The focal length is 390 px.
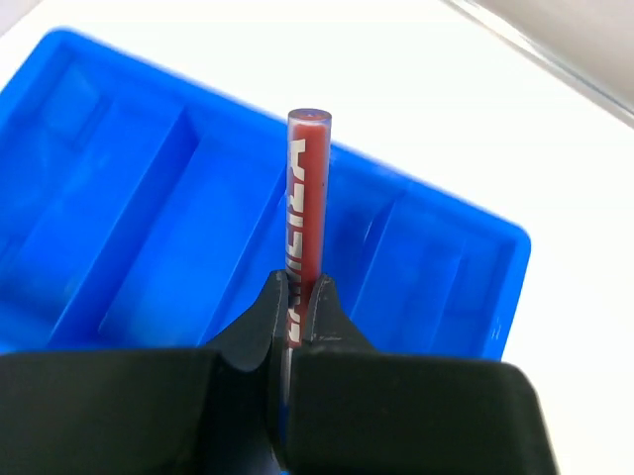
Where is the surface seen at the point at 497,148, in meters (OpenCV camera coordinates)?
(0.170, -0.087, 0.363)

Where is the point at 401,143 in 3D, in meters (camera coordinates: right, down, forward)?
(0.077, -0.088, 0.353)

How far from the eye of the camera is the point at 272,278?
0.449 ft

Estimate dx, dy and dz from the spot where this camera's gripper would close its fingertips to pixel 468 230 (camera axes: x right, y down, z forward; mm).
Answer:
(110, -24, 118)

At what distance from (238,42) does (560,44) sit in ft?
1.12

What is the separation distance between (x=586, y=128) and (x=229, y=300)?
378 mm

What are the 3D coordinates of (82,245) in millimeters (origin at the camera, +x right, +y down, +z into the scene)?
(-181, 4, 298)

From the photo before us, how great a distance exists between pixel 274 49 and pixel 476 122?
7.95 inches

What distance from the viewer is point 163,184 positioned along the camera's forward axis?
293 millimetres

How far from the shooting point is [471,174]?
0.35 metres

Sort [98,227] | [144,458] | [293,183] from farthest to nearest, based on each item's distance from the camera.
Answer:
[98,227]
[293,183]
[144,458]

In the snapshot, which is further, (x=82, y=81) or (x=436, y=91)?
(x=436, y=91)

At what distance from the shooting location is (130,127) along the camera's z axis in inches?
12.63

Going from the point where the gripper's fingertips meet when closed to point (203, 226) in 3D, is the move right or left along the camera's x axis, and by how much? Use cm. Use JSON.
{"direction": "left", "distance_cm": 8.5}

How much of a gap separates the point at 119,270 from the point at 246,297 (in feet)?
0.31

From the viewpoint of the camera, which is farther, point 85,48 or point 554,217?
point 554,217

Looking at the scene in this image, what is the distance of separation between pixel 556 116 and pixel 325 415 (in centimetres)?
44.2

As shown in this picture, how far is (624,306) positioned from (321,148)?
0.37 m

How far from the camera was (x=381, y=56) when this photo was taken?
0.37m

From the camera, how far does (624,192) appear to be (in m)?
0.37

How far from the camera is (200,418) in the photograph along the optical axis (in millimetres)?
38

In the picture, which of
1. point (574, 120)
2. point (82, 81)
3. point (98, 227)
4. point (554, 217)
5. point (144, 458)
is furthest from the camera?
point (574, 120)

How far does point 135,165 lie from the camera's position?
0.32 meters

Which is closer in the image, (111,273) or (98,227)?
(111,273)

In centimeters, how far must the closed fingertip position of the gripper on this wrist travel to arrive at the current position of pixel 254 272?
16.3

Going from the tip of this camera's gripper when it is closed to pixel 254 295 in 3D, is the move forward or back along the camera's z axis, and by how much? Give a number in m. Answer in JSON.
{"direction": "forward", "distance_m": 0.154}

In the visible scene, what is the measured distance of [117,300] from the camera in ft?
0.95
